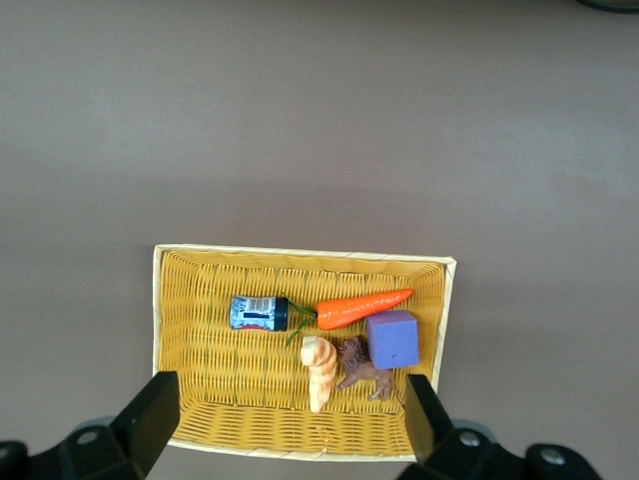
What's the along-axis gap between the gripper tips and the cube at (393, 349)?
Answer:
33.9 centimetres
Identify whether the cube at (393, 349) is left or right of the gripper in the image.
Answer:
Right
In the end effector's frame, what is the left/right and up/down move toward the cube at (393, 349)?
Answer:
Right 11.0 centimetres and down 12.4 centimetres
